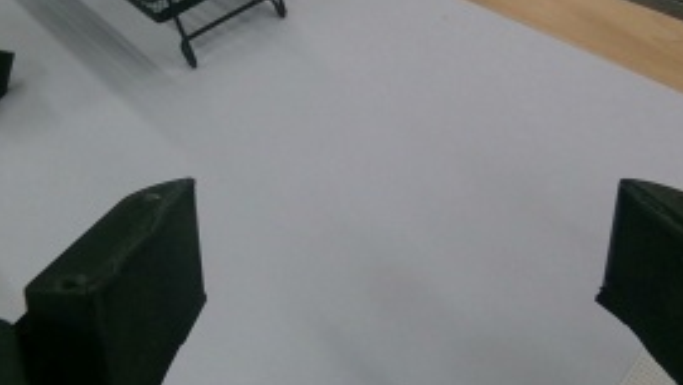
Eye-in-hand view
In the real scene, point [528, 232] and point [243, 267] are separated by 11 cm, point to point.
The depth of point [593, 117] is 25 cm.
The picture puts point [243, 267] at a depth of 22 cm.
